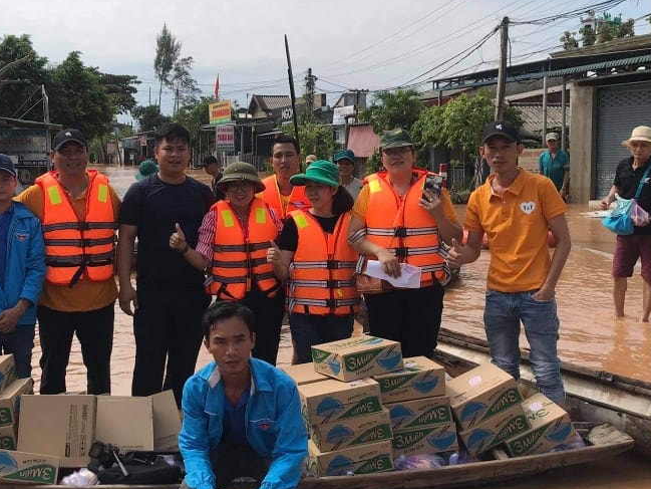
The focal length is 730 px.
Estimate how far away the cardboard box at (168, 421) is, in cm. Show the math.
Edges: (166, 390), (169, 452)
Actual size ≈ 33.5 cm
Size in the image = sqrt((169 - 166)^2 + (452 - 390)^2) = 62 px
Distance from the camera = focal length * actual size / size in the image = 730 * 33.5 / 62 = 394.4 cm
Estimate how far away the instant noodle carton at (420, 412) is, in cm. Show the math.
Edges: (389, 418), (451, 408)
Actual size ≈ 32.6 cm
Size in the image = sqrt((451 - 389)^2 + (418 - 408)^2) = 63 px
Distance from the camera = focal length * actual size / size in the image = 730 * 32.6 / 63 = 377.7 cm
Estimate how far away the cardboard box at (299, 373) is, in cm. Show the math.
Edges: (278, 367), (326, 377)
Actual size ≈ 26.0 cm
Size in the image = sqrt((326 - 278)^2 + (377 - 367)^2) = 49 px
Distance from the camera = focal length * actual size / size in the image = 730 * 26.0 / 49 = 387.3 cm
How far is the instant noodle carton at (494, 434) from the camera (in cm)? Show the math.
Edges: (462, 448), (526, 417)
Actual size ≈ 37.8 cm
Size in the image = sqrt((526 - 462)^2 + (448 - 417)^2) = 71 px
Distance from the camera = focal length * actual size / size in the image = 730 * 37.8 / 71 = 388.6 cm
